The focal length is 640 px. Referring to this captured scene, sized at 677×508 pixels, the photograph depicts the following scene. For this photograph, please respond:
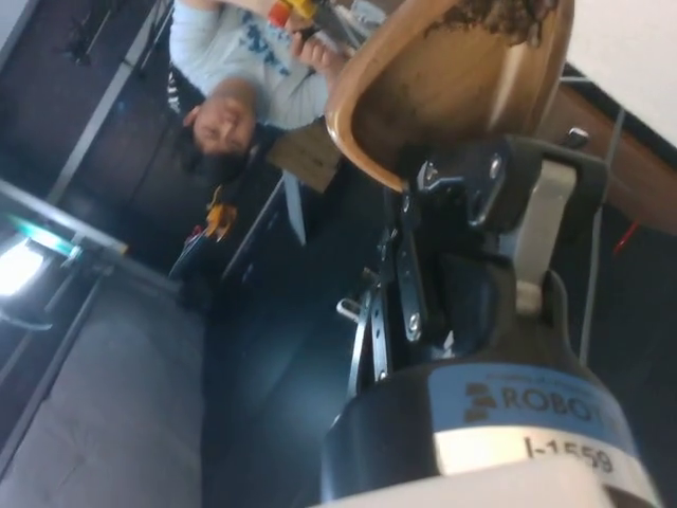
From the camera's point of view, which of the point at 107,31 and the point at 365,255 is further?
the point at 107,31

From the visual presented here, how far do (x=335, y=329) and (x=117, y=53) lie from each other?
3.142m

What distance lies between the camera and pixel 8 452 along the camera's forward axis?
2.558 metres

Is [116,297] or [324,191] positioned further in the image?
[116,297]

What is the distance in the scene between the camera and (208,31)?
1777 millimetres

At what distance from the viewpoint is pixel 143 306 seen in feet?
15.035

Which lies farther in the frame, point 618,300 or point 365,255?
point 365,255

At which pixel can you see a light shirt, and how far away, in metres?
[242, 64], 1.816 metres

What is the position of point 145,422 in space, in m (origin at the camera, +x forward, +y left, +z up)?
(3.263, 0.983, -0.794)

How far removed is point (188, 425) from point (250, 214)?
2187 millimetres

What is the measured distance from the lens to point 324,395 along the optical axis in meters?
2.397

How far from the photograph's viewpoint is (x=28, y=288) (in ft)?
12.664

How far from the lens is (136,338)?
4.074 m

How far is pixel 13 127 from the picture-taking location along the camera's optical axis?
458.5cm

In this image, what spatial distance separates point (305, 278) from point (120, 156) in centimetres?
218.8

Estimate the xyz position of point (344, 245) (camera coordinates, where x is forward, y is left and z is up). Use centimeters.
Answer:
(306.1, -1.8, 9.7)

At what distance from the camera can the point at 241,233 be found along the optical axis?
525.9 centimetres

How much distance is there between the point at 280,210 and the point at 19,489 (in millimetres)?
2742
